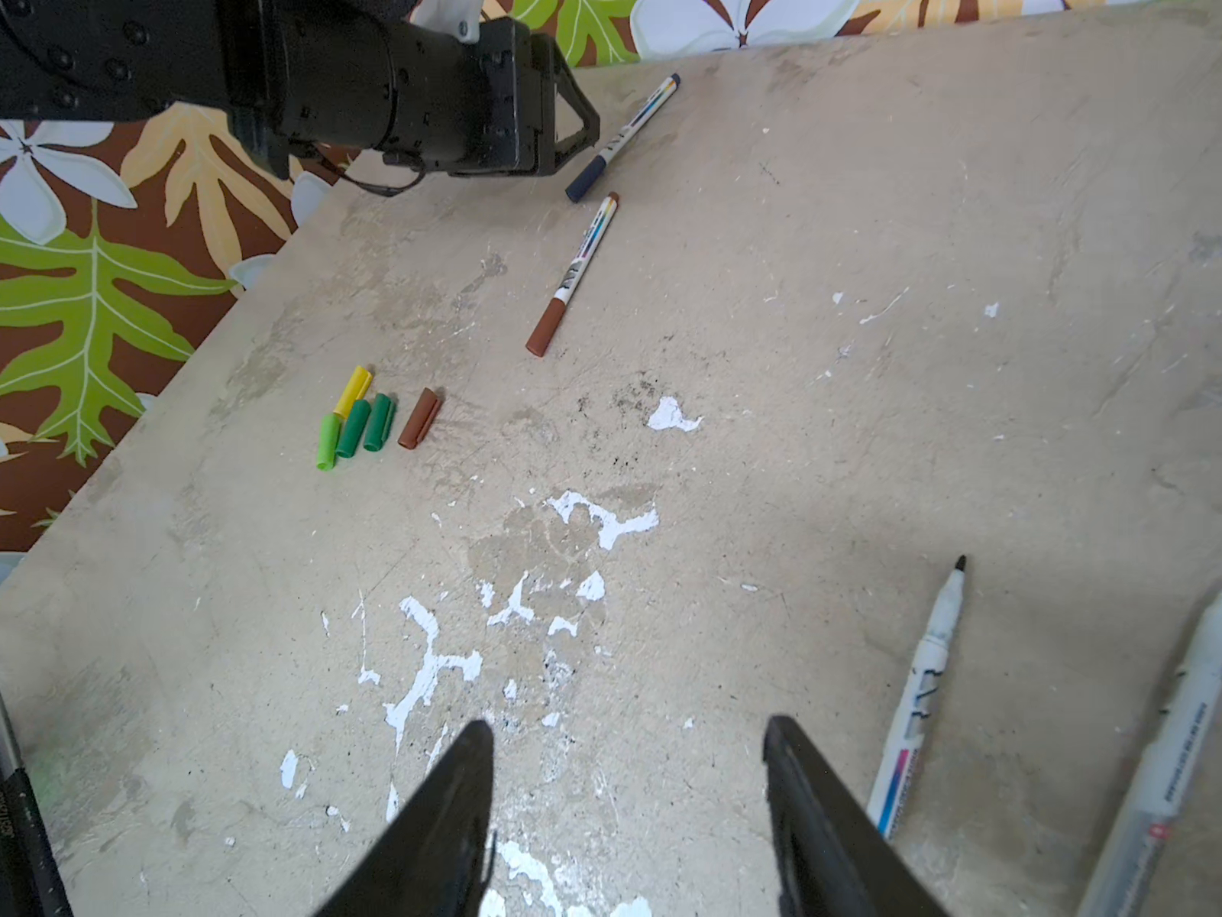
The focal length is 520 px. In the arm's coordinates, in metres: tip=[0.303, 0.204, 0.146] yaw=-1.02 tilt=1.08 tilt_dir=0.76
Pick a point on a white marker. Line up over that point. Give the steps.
White marker: pixel (1167, 762)
Spot straight below the gripper: (743, 781)
Offset right in the image ≈ 0.129 m
Offset up in the image ≈ 0.002 m
Image right, in the arm's axes = (cos(yaw), sin(yaw)) = (cos(-1.02), sin(-1.02)) = (0.523, -0.852)
Image up, in the arm's axes = (-sin(yaw), cos(yaw)) = (0.852, 0.523)
Move = offset right × image right + offset up × image up = 0.129 × (0.523, -0.852) + 0.002 × (0.852, 0.523) = (0.069, -0.109) m
New position = tip + move = (0.303, 0.204) + (0.069, -0.109) = (0.372, 0.095) m
Length of the move = √(0.069² + (-0.109)²) = 0.129 m
Lined up already (within 0.02 m)? 0.129 ≥ 0.02, so no
